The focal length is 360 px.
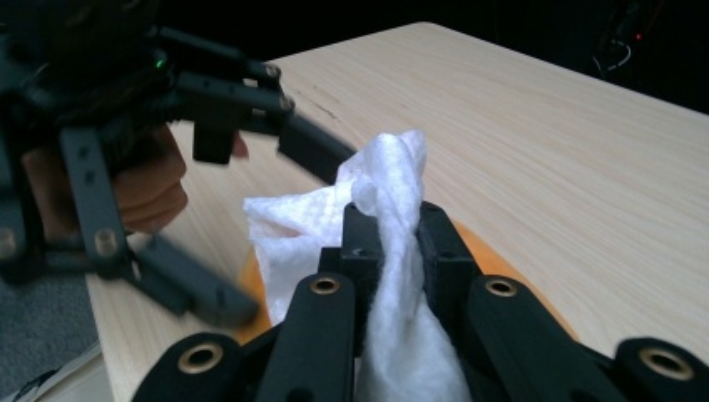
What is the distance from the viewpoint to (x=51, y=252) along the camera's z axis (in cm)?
10.5

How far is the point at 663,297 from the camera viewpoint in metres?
0.235

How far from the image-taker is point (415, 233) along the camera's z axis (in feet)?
0.296

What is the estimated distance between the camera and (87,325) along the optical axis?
956mm

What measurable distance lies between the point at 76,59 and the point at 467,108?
0.379m

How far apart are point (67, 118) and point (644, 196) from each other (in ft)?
1.286

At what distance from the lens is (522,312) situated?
0.061 m

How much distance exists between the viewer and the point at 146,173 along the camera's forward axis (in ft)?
0.552

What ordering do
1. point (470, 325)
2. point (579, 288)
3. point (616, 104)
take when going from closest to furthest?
point (470, 325)
point (579, 288)
point (616, 104)

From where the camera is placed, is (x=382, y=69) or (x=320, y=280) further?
(x=382, y=69)

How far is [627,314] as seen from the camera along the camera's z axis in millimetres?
227

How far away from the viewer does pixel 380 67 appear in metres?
0.514

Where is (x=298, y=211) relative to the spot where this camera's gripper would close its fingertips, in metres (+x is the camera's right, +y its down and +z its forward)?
(-0.026, -0.003, 0.001)

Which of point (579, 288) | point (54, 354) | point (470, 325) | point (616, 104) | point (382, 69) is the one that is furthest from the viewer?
point (54, 354)

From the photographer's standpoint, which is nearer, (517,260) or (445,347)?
(445,347)

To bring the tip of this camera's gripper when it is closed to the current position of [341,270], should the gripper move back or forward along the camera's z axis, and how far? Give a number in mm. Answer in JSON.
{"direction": "back", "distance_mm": 36}

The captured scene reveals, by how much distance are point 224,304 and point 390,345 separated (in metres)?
0.059

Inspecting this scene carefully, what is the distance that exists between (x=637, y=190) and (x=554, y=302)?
0.530ft

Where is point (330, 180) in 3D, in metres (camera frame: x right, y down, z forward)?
(-0.011, -0.010, 0.174)

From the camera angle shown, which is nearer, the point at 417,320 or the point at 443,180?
the point at 417,320

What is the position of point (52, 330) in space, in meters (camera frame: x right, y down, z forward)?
(-0.790, 0.341, 0.946)

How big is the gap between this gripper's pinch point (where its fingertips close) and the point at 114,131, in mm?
105

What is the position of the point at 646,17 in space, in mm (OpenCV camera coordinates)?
(1178, -738, 1457)

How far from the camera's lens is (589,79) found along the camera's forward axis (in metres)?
0.479

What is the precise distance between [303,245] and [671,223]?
0.319 meters

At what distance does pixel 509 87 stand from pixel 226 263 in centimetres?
40.0

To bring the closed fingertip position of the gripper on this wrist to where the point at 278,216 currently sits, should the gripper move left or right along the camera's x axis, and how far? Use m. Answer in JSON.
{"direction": "left", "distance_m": 0.033}
